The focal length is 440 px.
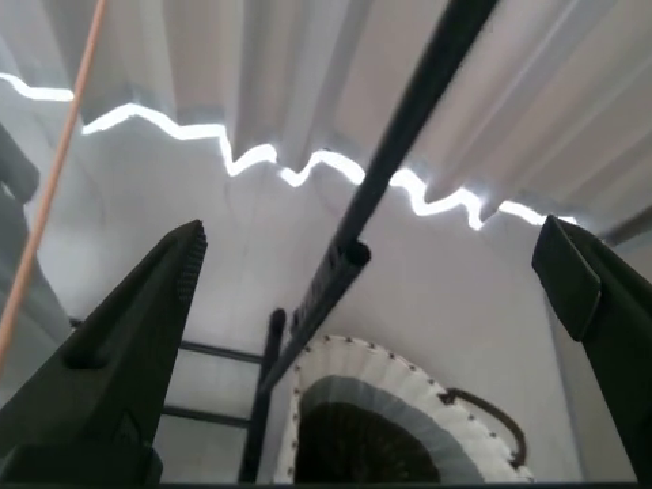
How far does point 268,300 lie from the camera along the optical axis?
1140mm

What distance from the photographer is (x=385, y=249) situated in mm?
1289

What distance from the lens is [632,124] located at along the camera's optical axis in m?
1.043

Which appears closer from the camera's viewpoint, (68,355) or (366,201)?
(68,355)

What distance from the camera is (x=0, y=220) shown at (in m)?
0.507

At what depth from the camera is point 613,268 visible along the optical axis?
121mm

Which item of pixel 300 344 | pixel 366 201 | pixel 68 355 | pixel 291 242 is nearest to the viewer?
pixel 68 355

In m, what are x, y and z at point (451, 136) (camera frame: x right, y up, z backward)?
(0.342, 0.294, -1.189)

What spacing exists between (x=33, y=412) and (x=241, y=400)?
1.000 metres

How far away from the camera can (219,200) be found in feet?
4.048

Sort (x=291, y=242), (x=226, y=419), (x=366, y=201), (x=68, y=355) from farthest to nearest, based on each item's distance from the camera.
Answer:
1. (x=291, y=242)
2. (x=226, y=419)
3. (x=366, y=201)
4. (x=68, y=355)

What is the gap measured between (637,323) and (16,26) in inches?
52.91

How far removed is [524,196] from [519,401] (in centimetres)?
61.8

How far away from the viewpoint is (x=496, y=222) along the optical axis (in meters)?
1.409

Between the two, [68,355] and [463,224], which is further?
[463,224]

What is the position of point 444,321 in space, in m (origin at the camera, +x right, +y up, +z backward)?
(0.340, -0.218, -1.252)

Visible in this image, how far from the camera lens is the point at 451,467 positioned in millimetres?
821

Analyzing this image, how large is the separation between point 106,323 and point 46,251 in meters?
1.141

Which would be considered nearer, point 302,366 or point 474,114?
point 302,366

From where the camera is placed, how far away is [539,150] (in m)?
1.140

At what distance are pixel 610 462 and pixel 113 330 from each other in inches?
53.84

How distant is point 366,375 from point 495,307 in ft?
2.277

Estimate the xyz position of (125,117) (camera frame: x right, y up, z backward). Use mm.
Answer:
(-568, 361, -1263)
